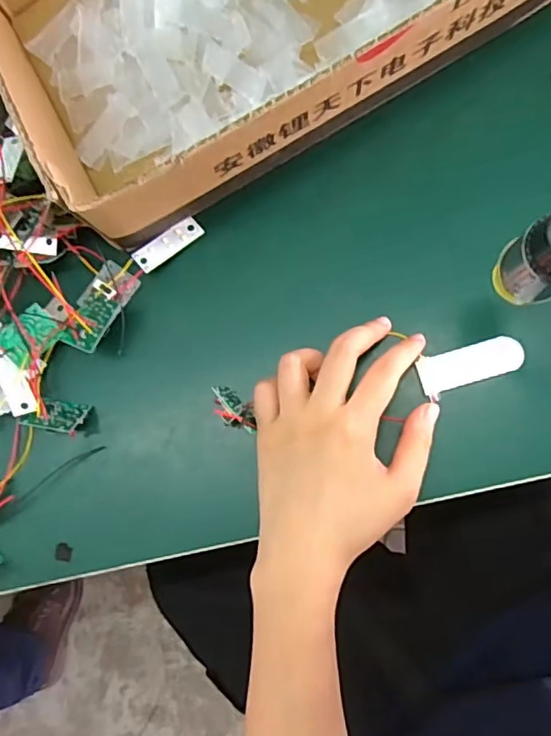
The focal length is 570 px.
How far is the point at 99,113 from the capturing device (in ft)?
1.213

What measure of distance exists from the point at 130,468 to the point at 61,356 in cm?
8.4

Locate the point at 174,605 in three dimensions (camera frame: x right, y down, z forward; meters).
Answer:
(-0.109, 0.256, 0.620)

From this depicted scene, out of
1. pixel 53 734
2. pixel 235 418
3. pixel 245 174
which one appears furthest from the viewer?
pixel 53 734

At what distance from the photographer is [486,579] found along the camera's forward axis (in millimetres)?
448

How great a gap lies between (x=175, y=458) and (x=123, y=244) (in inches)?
5.41

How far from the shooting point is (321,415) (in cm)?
29.9

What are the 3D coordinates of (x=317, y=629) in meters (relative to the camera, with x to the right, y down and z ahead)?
(0.022, 0.134, 0.295)

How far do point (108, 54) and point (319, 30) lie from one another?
0.137m

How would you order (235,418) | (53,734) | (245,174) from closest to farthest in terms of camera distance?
(235,418) → (245,174) → (53,734)

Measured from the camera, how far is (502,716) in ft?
1.221

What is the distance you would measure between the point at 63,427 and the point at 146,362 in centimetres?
6.2

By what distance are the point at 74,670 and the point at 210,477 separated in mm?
970

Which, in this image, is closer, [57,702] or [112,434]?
[112,434]

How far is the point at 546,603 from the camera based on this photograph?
1.386 ft

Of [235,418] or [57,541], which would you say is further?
[57,541]

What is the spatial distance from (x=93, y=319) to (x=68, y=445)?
8.0 cm

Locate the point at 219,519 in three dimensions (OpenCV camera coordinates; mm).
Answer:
(-33, 91, 343)

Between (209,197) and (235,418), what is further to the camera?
(209,197)

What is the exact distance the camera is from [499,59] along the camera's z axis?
0.353m

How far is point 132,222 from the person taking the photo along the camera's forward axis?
32.9 cm

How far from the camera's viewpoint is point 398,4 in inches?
13.57

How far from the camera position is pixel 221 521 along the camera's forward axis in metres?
0.342
